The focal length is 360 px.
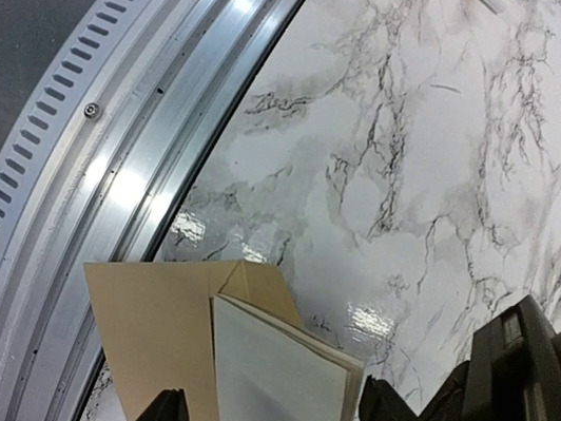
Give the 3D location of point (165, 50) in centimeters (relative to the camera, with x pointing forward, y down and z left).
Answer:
(21.4, -10.5, 7.4)

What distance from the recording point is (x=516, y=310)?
0.107 meters

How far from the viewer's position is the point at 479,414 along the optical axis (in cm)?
6.7

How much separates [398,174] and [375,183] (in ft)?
0.059

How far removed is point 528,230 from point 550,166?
0.222 ft

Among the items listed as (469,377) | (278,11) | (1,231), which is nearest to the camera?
(469,377)

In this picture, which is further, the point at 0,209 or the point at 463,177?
the point at 463,177

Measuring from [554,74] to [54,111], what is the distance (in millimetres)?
430

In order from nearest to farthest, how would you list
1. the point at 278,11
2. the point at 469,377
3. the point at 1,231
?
1. the point at 469,377
2. the point at 1,231
3. the point at 278,11

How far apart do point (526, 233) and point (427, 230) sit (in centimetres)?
10.5

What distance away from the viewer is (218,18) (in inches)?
8.71

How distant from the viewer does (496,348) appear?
9.2 cm

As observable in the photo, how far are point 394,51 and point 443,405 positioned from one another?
0.233 m

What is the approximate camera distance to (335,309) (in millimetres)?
223

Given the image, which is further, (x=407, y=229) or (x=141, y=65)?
(x=407, y=229)

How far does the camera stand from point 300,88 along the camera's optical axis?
22.6cm

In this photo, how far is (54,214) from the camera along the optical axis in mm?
198

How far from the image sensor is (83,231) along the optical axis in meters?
0.201

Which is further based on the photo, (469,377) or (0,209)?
(0,209)

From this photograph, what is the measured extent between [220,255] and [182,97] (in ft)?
0.330

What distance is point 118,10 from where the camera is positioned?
0.689ft

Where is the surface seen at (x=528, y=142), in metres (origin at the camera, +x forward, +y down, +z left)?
(0.260, -0.059, -0.213)

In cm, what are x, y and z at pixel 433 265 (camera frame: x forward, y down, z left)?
(23.7, 3.7, -10.7)
